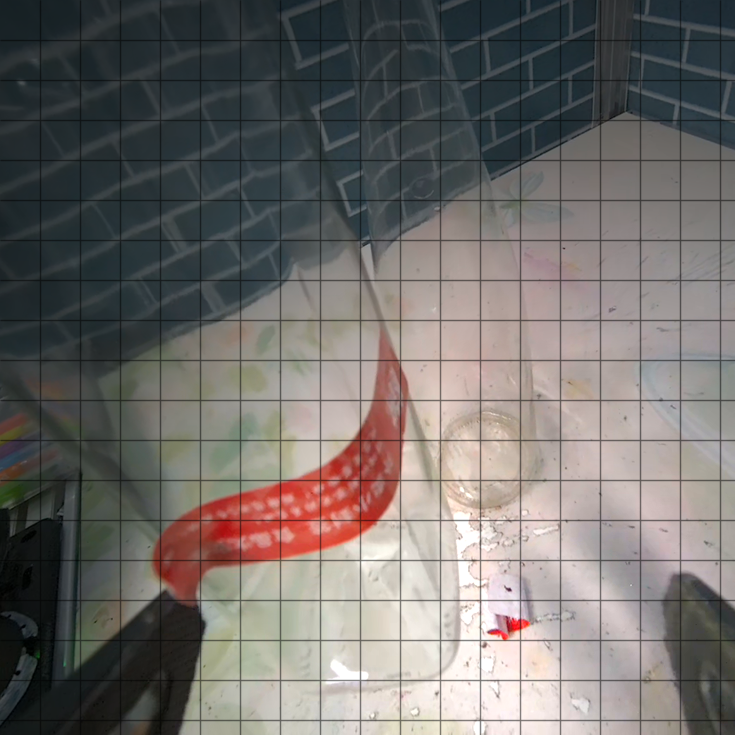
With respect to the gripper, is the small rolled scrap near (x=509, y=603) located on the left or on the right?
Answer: right
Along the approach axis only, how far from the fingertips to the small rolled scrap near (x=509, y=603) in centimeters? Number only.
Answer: 11.3
